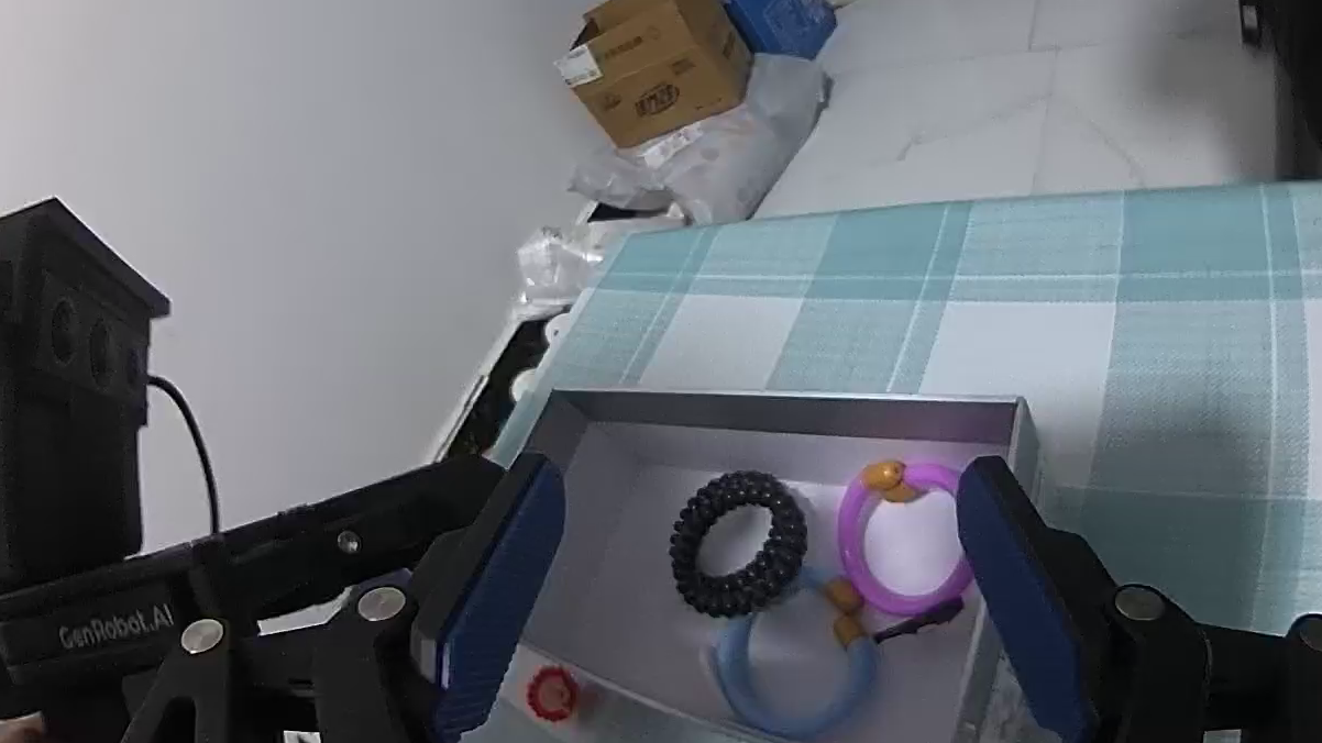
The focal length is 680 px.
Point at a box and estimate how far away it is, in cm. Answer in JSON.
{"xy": [657, 59], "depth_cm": 104.5}
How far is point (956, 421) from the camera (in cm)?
17.2
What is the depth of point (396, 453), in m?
0.934
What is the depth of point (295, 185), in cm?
79.6
